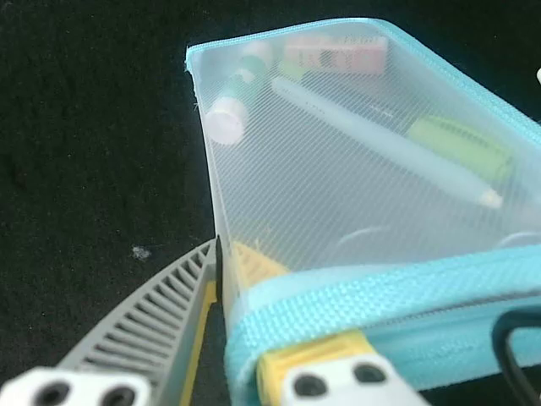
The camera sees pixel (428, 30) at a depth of 31.7 cm.
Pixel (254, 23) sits 33.1 cm from the camera.
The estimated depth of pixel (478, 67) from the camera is 31.0 cm.
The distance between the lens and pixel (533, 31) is 31.1 cm.
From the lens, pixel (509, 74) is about 30.8 cm away.
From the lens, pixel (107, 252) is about 27.5 cm away.
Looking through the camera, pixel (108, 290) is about 27.0 cm away.
